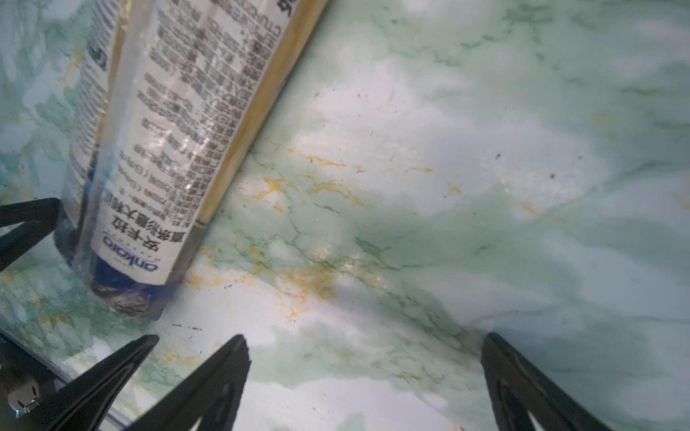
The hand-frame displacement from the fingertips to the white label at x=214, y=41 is forty-eight millimetres to the left, one hundred millimetres up and thirty-three millimetres forward.
